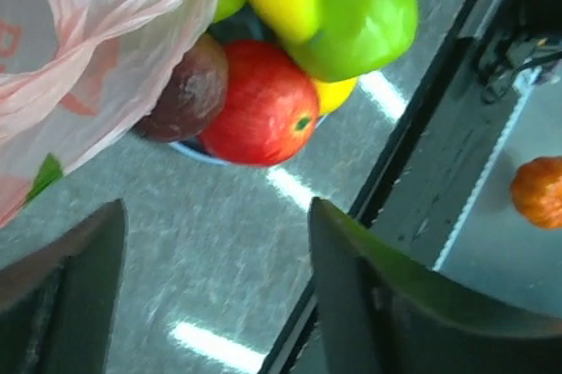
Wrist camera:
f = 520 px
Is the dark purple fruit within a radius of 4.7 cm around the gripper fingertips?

no

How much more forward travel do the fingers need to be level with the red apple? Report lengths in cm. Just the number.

11.3

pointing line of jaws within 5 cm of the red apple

no

